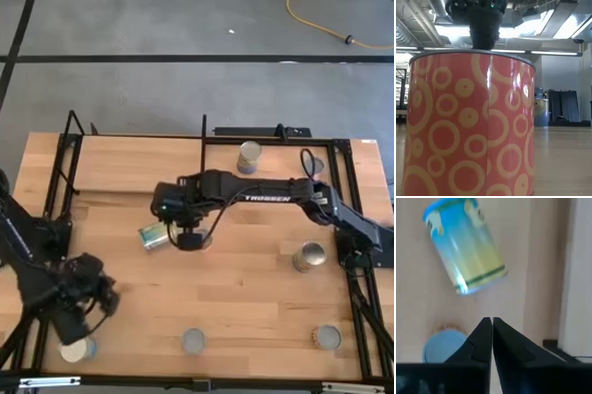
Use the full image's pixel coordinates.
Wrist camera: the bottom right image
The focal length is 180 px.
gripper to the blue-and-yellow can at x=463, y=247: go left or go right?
Easy: left.
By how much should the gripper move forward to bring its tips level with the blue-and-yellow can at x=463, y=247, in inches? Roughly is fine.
Close to 4 in.
